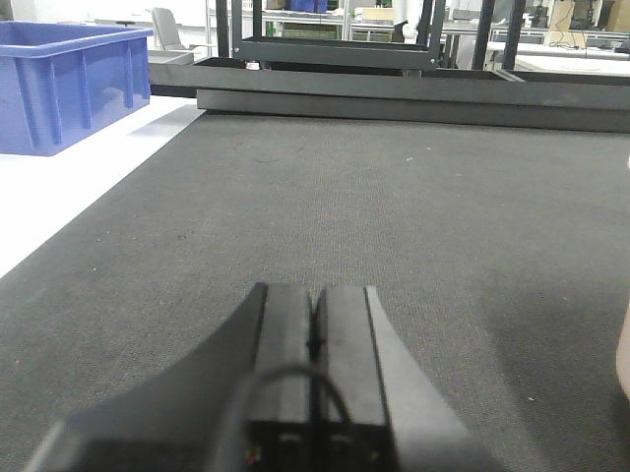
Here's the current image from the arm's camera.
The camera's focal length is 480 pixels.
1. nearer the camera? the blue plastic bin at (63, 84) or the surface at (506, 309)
The surface at (506, 309) is nearer.
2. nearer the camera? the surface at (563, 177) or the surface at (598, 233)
The surface at (598, 233) is nearer.
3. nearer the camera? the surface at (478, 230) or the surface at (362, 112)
The surface at (478, 230) is nearer.
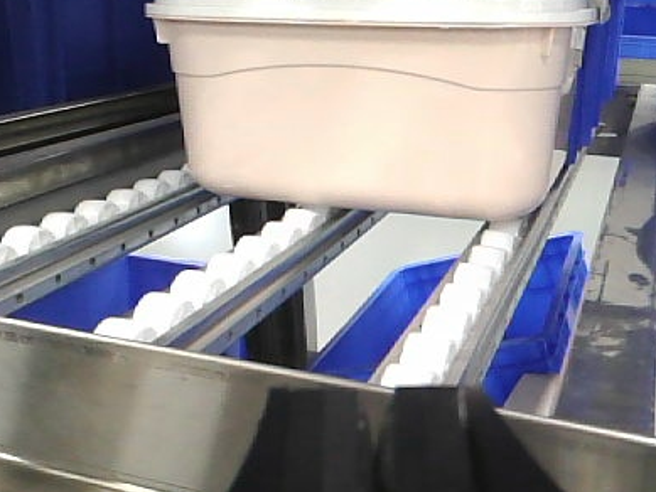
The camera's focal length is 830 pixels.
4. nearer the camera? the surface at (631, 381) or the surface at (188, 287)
The surface at (631, 381) is nearer.
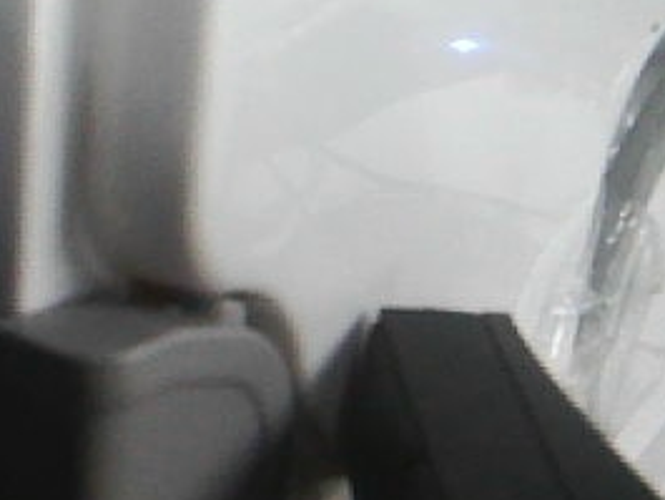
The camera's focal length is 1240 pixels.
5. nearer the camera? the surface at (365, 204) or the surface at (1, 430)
The surface at (1, 430) is nearer.
